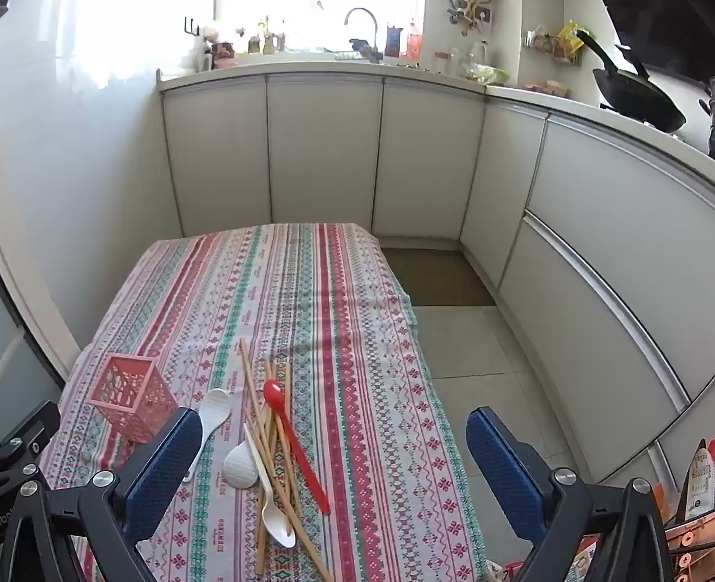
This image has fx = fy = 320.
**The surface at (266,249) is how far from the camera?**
70.2 centimeters

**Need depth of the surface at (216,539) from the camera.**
23.2 centimeters

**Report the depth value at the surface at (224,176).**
107.6 centimeters

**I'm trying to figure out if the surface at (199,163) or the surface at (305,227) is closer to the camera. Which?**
The surface at (305,227)

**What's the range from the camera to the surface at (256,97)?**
91.4 centimeters

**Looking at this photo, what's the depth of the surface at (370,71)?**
90.0 centimeters

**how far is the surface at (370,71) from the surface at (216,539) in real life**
124.1 centimeters

